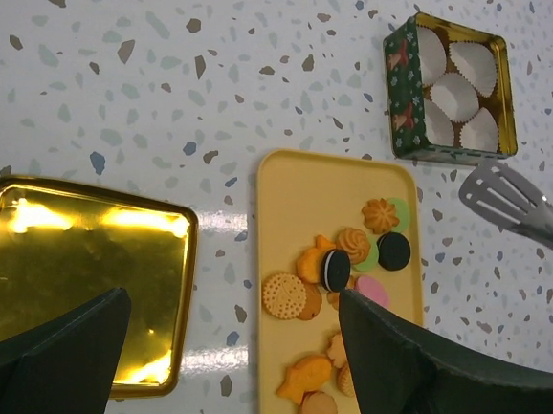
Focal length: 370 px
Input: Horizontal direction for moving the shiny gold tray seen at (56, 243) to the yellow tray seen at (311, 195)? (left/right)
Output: right
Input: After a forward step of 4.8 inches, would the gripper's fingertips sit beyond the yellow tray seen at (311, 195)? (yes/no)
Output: no
